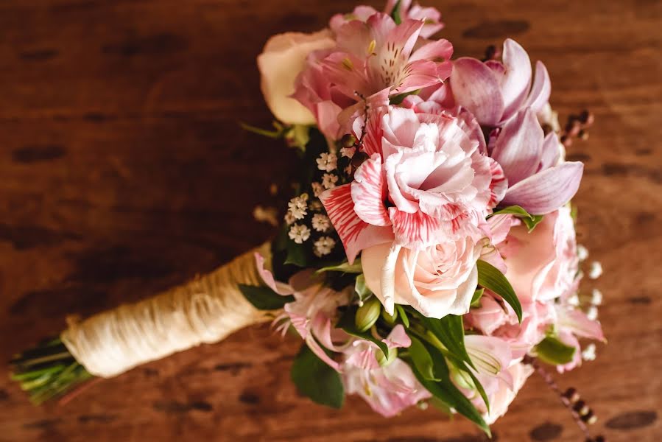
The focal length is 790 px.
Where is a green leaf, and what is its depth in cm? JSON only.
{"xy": [451, 396], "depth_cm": 39.9}
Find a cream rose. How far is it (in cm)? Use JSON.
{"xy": [428, 275], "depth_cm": 35.0}
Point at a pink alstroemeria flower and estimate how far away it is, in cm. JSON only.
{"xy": [369, 68], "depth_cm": 37.8}
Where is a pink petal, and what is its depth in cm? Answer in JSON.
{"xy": [515, 76], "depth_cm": 38.0}
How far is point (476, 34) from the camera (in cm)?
55.3
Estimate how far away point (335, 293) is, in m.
0.40
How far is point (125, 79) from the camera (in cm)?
54.6
